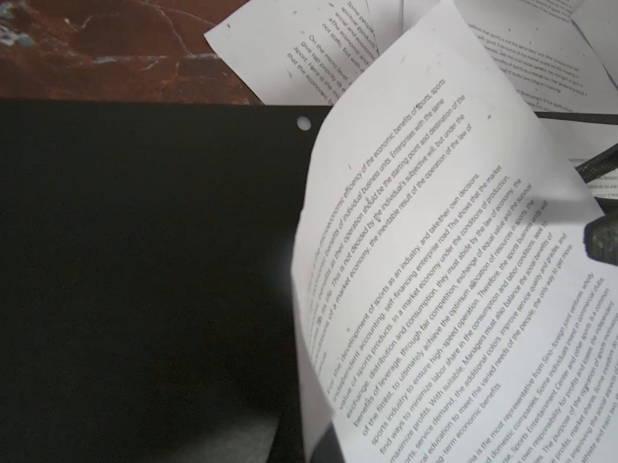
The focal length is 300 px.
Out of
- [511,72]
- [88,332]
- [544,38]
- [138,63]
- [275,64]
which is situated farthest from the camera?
[544,38]

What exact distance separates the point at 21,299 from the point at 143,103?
0.087 meters

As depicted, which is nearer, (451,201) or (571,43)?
(451,201)

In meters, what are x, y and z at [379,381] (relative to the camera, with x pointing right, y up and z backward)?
(0.033, -0.064, -0.140)

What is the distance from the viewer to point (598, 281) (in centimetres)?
17.0

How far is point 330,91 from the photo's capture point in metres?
0.169

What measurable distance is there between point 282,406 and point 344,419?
0.029 metres

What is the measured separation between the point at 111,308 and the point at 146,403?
0.037 meters

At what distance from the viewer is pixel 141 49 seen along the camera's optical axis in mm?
142

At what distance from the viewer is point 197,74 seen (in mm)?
148

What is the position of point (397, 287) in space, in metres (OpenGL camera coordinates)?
(0.043, -0.025, -0.145)

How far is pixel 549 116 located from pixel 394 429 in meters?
0.231

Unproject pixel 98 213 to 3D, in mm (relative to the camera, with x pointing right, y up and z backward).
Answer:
(-86, 7, -123)

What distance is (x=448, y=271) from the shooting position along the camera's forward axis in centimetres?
15.1

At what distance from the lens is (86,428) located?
11.0 centimetres

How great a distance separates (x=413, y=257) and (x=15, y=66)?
189 millimetres

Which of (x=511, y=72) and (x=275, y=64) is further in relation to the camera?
(x=511, y=72)

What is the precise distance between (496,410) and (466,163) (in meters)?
0.117

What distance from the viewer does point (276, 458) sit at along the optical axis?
0.066m

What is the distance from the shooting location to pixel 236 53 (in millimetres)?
156

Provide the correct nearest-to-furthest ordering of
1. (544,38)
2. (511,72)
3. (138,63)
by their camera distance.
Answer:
1. (138,63)
2. (511,72)
3. (544,38)

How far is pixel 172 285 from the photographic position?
5.00 inches
